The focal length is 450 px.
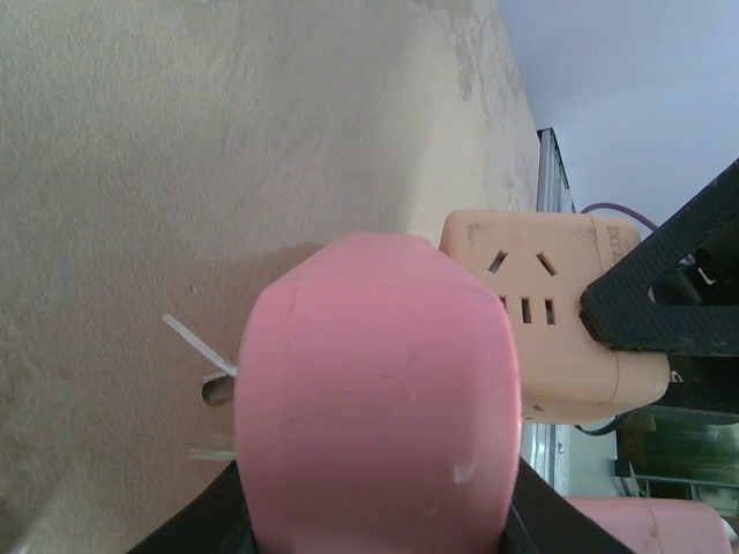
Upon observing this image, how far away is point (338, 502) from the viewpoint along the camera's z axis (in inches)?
2.23

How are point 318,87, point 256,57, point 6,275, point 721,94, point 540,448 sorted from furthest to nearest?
point 721,94 → point 540,448 → point 318,87 → point 256,57 → point 6,275

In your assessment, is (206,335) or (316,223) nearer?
(206,335)

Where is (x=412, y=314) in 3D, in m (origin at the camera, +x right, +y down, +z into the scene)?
(0.005, 0.004, 0.056)

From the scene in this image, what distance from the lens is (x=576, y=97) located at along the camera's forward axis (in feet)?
2.040

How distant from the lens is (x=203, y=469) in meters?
0.117

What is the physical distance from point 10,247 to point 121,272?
0.072ft

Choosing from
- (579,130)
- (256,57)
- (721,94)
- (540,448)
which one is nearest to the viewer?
(256,57)

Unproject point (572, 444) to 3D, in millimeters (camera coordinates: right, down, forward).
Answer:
(231, 192, 515)

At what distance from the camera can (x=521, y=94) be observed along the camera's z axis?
20.67 inches

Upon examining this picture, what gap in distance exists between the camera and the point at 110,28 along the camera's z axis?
110 mm

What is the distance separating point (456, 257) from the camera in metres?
0.132

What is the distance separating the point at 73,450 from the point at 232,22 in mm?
131

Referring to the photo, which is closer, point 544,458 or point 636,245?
point 636,245

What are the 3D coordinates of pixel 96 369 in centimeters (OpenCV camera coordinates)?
(-6.0, 2.0, 9.8)

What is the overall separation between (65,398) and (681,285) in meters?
0.152

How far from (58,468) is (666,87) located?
724 mm

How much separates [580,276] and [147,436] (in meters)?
0.119

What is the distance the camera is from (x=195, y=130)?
0.128m

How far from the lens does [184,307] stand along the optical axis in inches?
4.64

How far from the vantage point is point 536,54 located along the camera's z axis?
58.1 centimetres

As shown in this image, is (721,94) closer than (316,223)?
No

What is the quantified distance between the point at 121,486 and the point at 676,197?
2.836 ft
